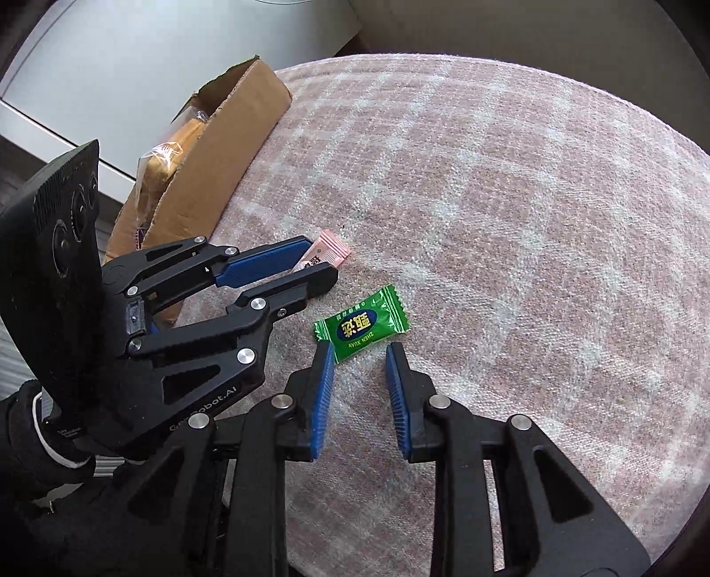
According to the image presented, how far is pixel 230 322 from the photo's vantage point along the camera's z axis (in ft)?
0.339

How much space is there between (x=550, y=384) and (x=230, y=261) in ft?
0.554

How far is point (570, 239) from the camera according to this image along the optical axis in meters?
0.103

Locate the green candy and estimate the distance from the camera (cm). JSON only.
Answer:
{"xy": [361, 326], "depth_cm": 13.0}

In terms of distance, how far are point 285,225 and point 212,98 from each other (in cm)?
26.6

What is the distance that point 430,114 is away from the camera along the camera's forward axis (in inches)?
6.19

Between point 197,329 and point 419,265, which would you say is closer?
point 197,329

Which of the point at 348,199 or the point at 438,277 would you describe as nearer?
the point at 438,277

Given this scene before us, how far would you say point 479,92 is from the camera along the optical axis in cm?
14.6

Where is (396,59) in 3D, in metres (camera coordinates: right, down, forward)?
(0.037, -0.204, 0.189)

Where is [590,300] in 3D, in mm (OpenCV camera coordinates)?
(109, 9, 93)

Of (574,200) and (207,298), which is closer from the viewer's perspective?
(574,200)

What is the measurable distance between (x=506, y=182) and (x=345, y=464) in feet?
0.561

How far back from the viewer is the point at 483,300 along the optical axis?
117mm

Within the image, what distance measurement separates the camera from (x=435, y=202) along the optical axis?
5.49 inches

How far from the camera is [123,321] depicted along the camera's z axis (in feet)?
0.292

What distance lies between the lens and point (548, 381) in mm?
93

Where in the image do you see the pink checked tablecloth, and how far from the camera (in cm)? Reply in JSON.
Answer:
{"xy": [509, 222], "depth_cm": 12.0}

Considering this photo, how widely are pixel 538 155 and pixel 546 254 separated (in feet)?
0.205
